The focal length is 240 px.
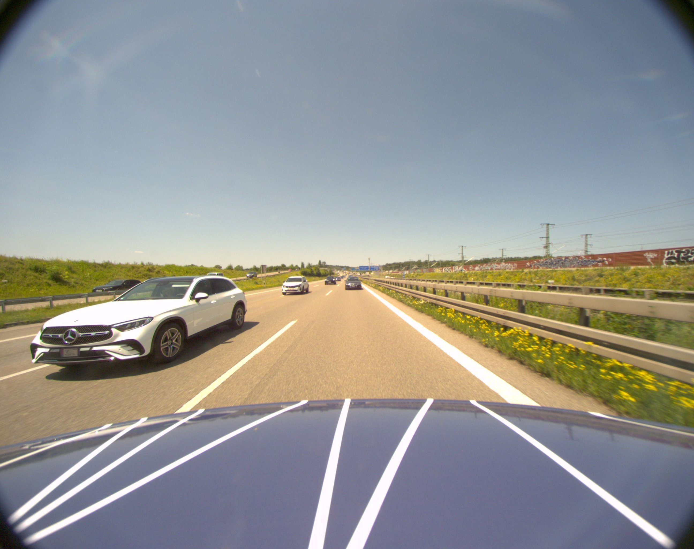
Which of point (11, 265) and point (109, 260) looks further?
point (109, 260)

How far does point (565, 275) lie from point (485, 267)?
2974 cm

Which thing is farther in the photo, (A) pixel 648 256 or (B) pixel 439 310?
(A) pixel 648 256

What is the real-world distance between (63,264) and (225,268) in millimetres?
44761

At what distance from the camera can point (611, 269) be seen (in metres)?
35.0

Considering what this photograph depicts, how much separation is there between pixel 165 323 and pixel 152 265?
4908 cm

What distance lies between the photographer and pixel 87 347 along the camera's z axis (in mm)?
3927

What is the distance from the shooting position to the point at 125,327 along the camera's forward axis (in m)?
4.09

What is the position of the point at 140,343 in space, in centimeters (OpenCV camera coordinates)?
(-348, 111, 409)

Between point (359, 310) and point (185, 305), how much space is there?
7420mm

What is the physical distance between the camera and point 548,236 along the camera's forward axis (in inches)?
2265

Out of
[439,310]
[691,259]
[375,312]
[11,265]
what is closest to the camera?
[439,310]

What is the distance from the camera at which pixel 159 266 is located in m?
45.1

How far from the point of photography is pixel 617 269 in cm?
3302

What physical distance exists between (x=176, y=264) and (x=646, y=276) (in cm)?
7379

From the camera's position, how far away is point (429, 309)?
967 cm

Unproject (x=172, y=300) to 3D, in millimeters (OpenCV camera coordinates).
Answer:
(-4560, 614, 6334)

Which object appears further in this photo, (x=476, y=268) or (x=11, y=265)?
(x=476, y=268)

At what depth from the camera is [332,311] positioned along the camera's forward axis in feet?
37.0

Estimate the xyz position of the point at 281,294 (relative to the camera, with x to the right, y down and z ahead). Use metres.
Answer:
(-6.38, 1.66, 23.04)

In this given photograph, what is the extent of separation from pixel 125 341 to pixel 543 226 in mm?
74477

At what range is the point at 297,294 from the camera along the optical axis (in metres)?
23.1

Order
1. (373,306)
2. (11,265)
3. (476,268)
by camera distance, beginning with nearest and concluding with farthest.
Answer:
(373,306)
(11,265)
(476,268)
